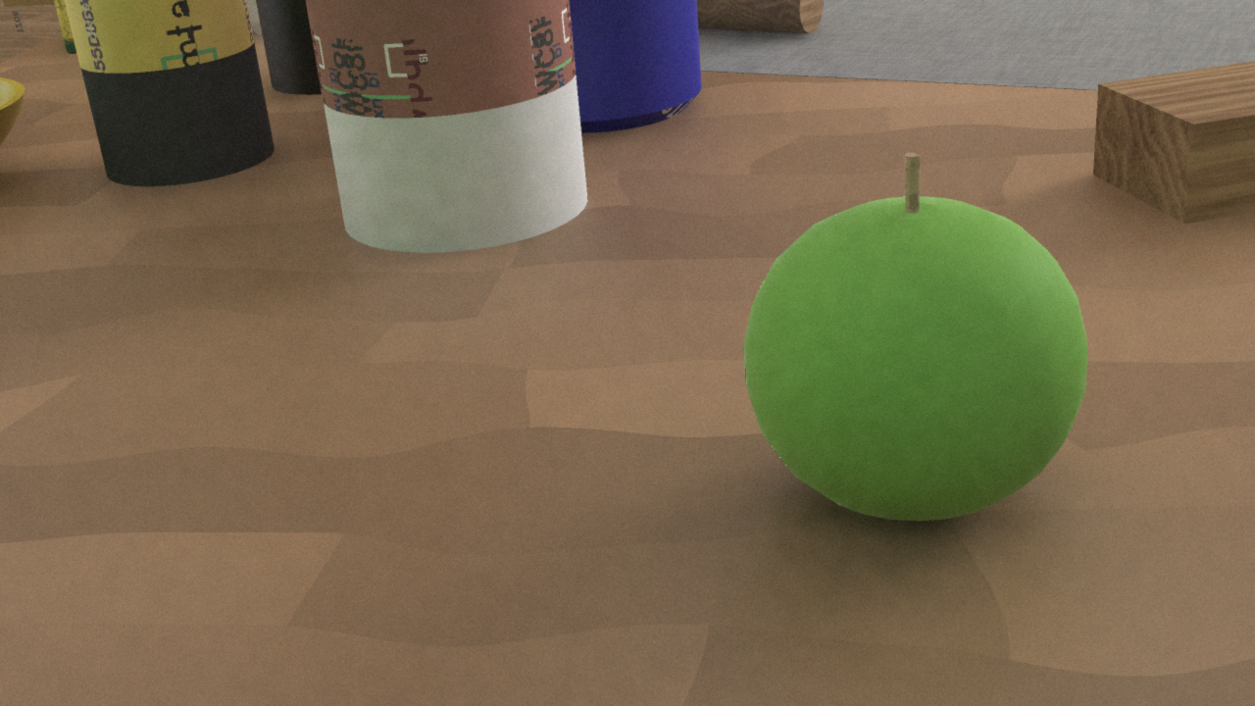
Nearer to camera: the spot at 1218,631, or the spot at 300,93?
Answer:
spot at 1218,631
Could you estimate how far the spot at 901,532 is from the camera in inches? Digits only.
Answer:
10.2
Estimate the camera's range to the spot at 751,318. Report lengths in inches. Digits only.
Answer:
10.1
Need the farther of the spot at 666,282 and the spot at 687,41 from the camera.
Answer:
spot at 687,41
Guess how far the spot at 874,350 is from the lens. Report lengths in inches. Digits only.
Answer:
9.1
I'm wondering how far the spot at 874,350 is from the spot at 666,282. Report lengths in inches. Digits only.
Answer:
5.9
Distance between the spot at 300,93 and the spot at 1218,631 please
Report lengths in inches. Digits only.
Answer:
18.4
